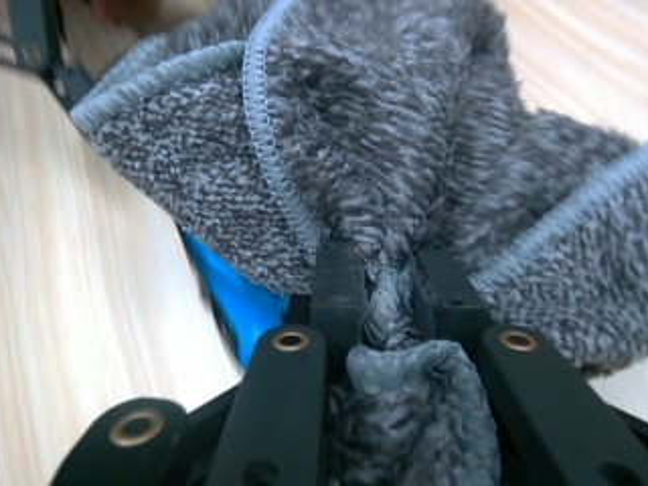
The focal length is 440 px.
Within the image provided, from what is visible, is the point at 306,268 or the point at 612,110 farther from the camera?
the point at 612,110

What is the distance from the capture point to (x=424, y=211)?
111 mm

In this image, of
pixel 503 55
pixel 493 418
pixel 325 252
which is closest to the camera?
pixel 493 418

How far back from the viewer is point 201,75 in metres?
0.116

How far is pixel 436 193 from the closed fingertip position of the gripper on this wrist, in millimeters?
26

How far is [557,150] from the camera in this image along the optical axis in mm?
117

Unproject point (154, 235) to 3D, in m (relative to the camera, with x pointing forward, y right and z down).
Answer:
(0.164, -0.062, -0.003)

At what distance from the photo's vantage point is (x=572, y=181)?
4.38 inches

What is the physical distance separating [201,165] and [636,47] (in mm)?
178

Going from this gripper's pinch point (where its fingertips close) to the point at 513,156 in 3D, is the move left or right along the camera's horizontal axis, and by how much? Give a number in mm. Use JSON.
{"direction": "right", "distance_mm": 40}

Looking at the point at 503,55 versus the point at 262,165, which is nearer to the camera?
the point at 262,165

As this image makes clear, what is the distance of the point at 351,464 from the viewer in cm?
7.0

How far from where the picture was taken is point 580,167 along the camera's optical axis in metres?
0.113

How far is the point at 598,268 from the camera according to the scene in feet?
0.315

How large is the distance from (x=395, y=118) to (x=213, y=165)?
0.048 m

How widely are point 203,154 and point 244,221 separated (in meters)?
0.020

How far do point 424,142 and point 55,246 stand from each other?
0.464 ft

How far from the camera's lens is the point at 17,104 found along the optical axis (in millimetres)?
213

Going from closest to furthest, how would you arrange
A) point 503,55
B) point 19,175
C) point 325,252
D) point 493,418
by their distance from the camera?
point 493,418, point 325,252, point 503,55, point 19,175

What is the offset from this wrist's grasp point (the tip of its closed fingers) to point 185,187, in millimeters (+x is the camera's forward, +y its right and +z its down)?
(1, -48, -21)

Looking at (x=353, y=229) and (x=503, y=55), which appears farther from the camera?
(x=503, y=55)

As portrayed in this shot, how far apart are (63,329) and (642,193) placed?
175 mm

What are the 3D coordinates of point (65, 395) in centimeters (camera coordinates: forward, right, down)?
(14.0, -8.1, 4.8)

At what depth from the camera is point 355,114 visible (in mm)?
115

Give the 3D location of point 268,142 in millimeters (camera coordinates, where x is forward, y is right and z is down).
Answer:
(107, -13, -24)

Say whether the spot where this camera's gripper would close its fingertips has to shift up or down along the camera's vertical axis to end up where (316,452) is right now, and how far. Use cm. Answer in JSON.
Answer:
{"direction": "down", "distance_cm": 1.7}
